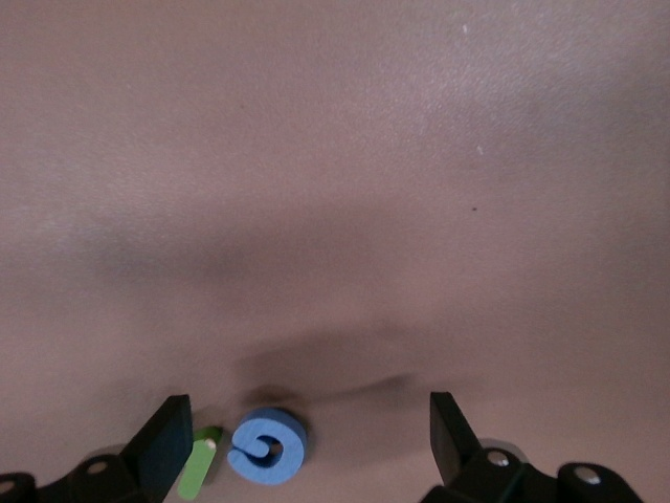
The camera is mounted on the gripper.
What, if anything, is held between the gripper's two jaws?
Nothing, the jaws are apart
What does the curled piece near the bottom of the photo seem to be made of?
It seems to be made of foam or plastic.
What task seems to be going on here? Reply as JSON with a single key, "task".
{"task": "picking up or moving small coloured pieces"}
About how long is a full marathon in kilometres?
About 42 kilometres
I'm wondering how far the green letter seen at [200, 467] is from the spot at pixel [258, 281]. (Unit: millimeters) Reply in plain English.
I'd say 85 mm.
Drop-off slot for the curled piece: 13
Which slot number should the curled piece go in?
The curled piece should go in slot 13.
